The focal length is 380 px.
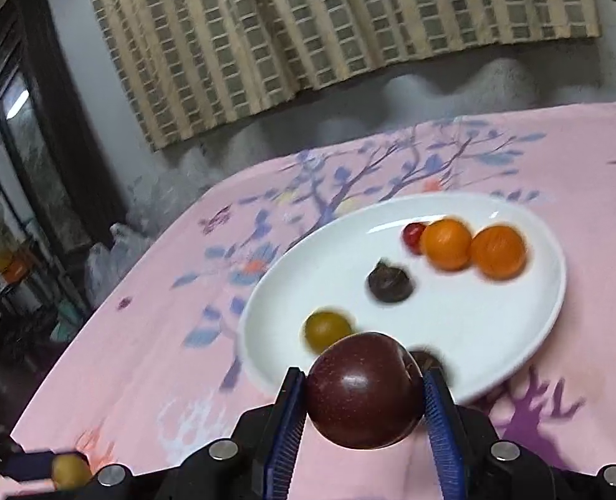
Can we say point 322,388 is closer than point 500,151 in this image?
Yes

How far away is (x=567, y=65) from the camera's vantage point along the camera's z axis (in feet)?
2.44

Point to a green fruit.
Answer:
[328,329]

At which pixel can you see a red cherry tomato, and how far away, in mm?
(414, 236), 325 mm

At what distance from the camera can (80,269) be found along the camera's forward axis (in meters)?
1.68

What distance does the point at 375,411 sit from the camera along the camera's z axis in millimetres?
99

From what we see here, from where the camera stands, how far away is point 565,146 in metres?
0.40

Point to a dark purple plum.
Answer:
[364,390]

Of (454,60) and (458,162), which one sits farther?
(454,60)

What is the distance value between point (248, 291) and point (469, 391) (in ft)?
0.92

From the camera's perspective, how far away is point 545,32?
2.105ft

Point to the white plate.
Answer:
(526, 331)

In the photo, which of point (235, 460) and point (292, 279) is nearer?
point (235, 460)

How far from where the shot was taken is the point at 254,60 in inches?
34.09

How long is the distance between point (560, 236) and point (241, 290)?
32.6 cm

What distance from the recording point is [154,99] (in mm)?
1204

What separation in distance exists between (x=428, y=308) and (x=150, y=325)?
325 mm

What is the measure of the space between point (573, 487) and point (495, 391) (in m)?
0.16

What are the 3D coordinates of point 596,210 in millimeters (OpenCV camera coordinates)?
(267, -44, 284)

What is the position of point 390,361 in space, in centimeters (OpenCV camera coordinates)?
(2.3, 3.2, 10.5)

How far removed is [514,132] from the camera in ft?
1.54
